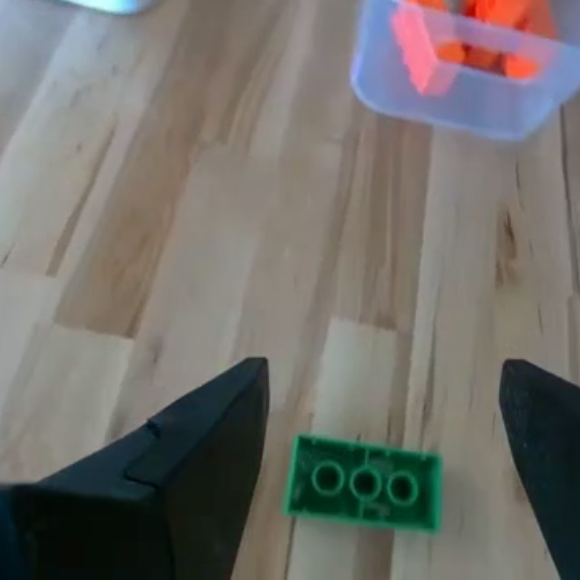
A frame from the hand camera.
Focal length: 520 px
Operator: What gripper opening do I need for the green block seen at (x=364, y=482)? Roughly is fine.
Robot: ~31 mm
Operator: Report the longest visible dimension of the green block seen at (x=364, y=482). Roughly is fine.
Robot: ~65 mm
Operator: What depth does the camera see the green block seen at (x=364, y=482) at? Roughly is fine.
Robot: ~220 mm
